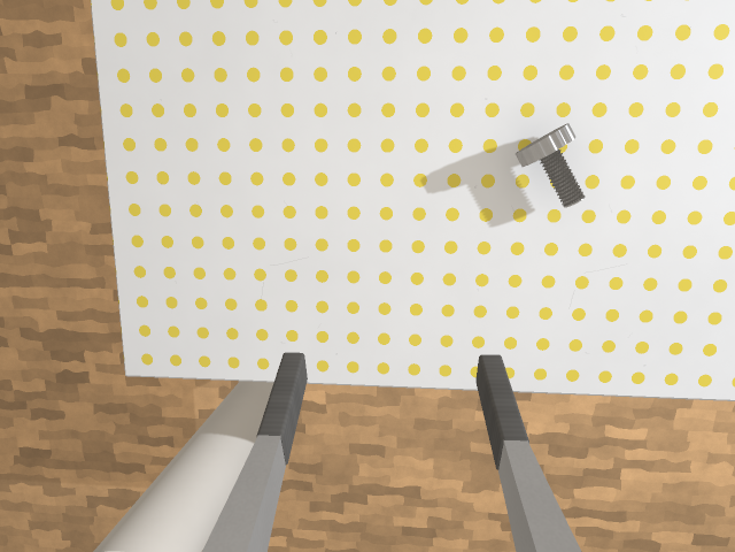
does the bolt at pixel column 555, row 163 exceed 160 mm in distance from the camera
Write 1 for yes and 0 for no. 1
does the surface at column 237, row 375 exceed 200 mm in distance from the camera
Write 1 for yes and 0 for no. 1
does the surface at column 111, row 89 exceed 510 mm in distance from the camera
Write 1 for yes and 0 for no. 0
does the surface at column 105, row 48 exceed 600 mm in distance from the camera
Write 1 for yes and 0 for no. 0
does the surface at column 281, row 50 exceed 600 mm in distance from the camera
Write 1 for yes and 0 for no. 0
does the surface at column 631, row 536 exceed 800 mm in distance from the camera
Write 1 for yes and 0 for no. 1
